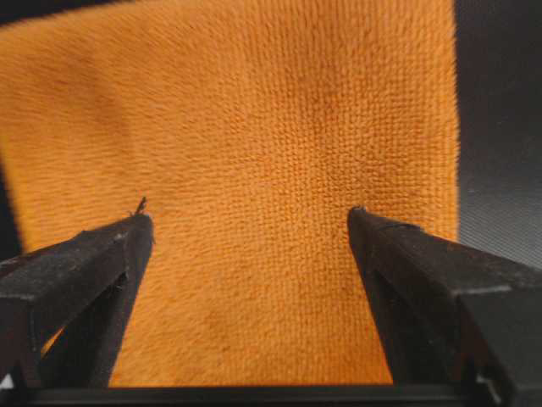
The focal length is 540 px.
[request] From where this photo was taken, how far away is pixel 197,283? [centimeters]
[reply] 19.3 cm.
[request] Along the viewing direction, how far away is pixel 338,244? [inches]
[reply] 7.3 in.
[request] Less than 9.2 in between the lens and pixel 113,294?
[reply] Yes.
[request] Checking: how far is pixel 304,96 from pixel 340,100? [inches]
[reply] 0.5 in.
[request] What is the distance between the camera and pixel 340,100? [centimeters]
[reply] 17.3 cm.
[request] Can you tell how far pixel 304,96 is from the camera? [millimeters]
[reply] 173 mm.
